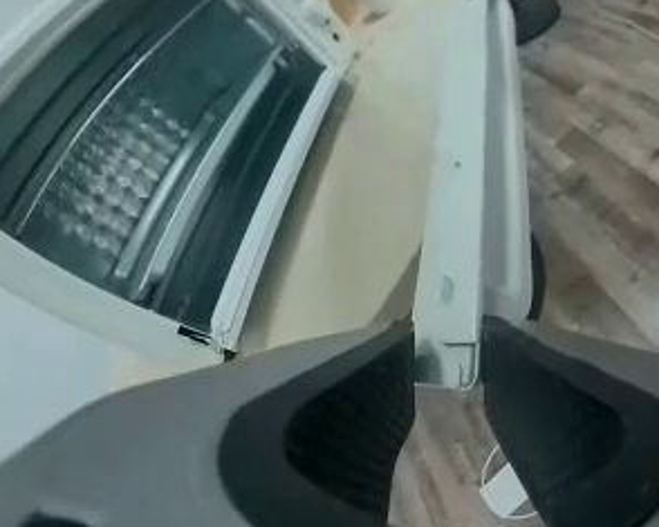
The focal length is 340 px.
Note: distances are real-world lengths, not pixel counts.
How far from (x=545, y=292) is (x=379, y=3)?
83.2 cm

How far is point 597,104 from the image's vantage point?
815 millimetres

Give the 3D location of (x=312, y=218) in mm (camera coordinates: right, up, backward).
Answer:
(-15, 38, -305)

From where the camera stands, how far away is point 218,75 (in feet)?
1.44

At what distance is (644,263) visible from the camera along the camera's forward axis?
0.63m

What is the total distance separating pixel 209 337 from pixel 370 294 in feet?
0.46

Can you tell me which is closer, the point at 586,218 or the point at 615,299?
the point at 615,299

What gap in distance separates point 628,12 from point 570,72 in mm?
424

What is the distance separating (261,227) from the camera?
1.001 ft

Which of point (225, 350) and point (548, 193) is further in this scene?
point (548, 193)

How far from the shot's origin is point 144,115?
1.549ft

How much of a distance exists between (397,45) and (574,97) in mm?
1002

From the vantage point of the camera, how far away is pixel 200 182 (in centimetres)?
30.3

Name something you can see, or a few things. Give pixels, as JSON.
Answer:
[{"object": "white strip", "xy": [462, 162]}]

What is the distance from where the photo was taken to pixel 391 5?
41.9cm

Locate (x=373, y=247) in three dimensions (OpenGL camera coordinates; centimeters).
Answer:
(2.9, 1.0, -23.2)

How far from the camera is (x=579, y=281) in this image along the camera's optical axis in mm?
762

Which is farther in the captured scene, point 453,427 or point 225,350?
point 453,427
